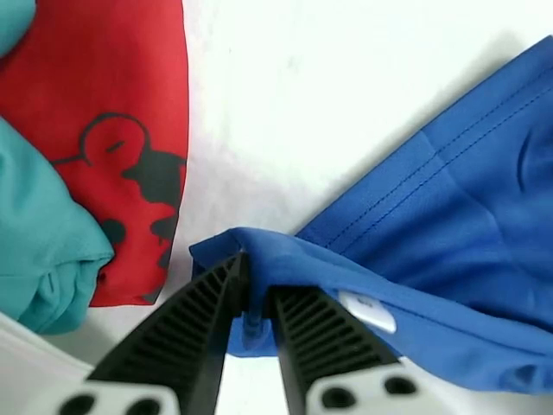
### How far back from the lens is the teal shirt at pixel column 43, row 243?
about 0.130 m

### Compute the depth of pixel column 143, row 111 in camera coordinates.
about 0.149 m

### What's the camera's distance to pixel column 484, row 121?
about 0.165 m

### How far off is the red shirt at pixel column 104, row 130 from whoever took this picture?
about 0.147 m

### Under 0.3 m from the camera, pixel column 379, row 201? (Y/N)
Y

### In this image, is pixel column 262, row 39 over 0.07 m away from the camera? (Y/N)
Y

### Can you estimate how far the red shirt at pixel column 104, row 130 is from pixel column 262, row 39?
about 0.075 m

